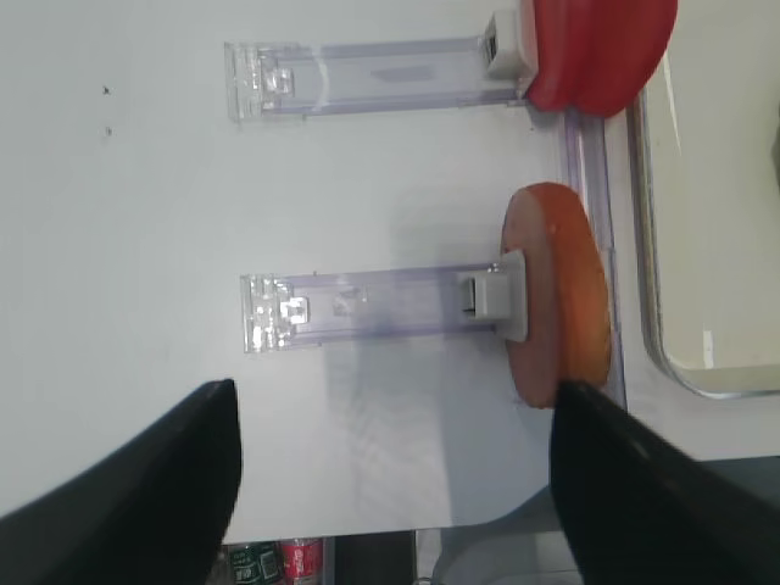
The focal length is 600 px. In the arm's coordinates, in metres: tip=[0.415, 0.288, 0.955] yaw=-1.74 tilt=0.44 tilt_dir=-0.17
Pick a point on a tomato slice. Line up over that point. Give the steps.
Tomato slice: pixel (631, 29)
Spot straight below the gripper: (389, 346)
Gap right in the picture ≈ 0.094 m
Gap up in the picture ≈ 0.126 m
Picture right, in the arm's axes = (cos(yaw), sin(yaw)) = (cos(-1.74), sin(-1.74)) = (-0.168, -0.986)
Picture up, in the arm's axes = (-sin(yaw), cos(yaw)) = (0.986, -0.168)
Move = gap right × picture right + gap up × picture up = 0.094 × (-0.168, -0.986) + 0.126 × (0.986, -0.168) = (0.108, -0.114) m
New position = tip + move = (0.415, 0.288) + (0.108, -0.114) = (0.523, 0.174) m
Length of the move = √(0.108² + (-0.114)²) = 0.157 m
Already lined up (within 0.02 m)? 0.157 ≥ 0.02, so no
